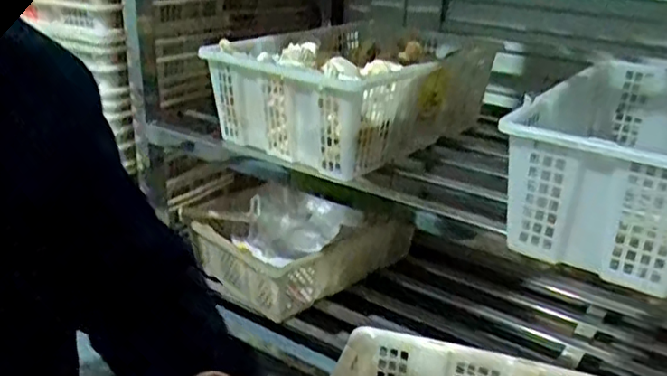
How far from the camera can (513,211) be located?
29.73 inches

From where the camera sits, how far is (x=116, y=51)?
1.219m

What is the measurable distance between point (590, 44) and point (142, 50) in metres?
0.911

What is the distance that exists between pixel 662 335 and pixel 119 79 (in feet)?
4.047

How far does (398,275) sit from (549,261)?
783 millimetres

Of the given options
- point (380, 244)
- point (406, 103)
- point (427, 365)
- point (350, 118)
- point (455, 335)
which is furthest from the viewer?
point (380, 244)

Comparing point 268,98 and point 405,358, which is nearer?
point 405,358

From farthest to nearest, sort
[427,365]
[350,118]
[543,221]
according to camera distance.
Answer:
[350,118]
[427,365]
[543,221]

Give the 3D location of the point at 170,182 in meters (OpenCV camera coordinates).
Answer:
(-0.355, -0.013, 1.380)

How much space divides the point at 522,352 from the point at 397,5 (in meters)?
0.942

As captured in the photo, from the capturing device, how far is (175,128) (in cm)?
125.6

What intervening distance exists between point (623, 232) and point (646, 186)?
0.068m

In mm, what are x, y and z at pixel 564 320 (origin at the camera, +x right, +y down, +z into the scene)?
(518, 297, 1424)

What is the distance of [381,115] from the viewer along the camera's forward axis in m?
1.008

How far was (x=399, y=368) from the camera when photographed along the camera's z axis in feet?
2.863

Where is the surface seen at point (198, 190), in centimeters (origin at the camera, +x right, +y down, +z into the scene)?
(-32.8, 0.5, 153.8)

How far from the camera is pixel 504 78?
149.7 centimetres

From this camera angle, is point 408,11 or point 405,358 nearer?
point 405,358

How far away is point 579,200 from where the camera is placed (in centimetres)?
70.8

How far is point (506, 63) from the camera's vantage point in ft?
4.804

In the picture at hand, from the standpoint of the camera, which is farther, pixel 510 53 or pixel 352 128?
pixel 510 53

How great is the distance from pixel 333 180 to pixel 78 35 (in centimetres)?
60.3

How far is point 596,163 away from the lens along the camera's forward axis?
0.671m
